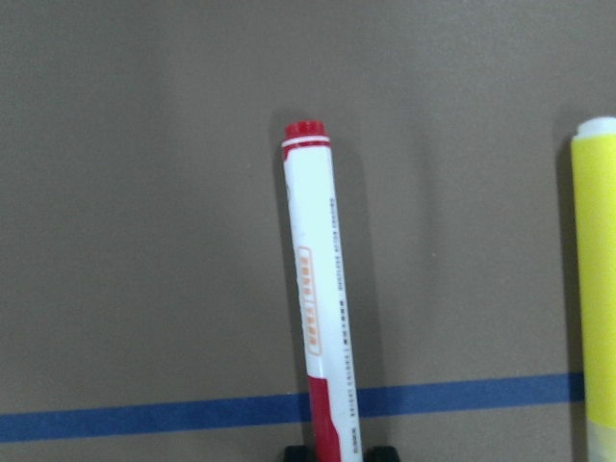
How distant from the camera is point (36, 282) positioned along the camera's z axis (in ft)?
0.503

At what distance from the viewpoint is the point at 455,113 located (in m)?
0.150

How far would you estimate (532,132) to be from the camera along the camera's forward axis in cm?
14.9

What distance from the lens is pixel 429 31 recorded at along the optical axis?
149mm

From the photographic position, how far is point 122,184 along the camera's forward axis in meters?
0.152

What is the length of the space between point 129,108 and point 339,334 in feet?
0.337

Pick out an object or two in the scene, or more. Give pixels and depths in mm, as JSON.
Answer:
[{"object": "red marker", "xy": [322, 317], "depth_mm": 137}]

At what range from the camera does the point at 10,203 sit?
0.153m

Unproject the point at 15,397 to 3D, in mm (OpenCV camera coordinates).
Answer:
(-101, 57, 154)

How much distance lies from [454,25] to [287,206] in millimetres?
82

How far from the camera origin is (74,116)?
152mm

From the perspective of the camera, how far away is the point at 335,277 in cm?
13.7

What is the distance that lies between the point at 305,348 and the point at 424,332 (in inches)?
1.64

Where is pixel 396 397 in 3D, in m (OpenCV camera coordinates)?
(0.030, 0.056, 0.152)
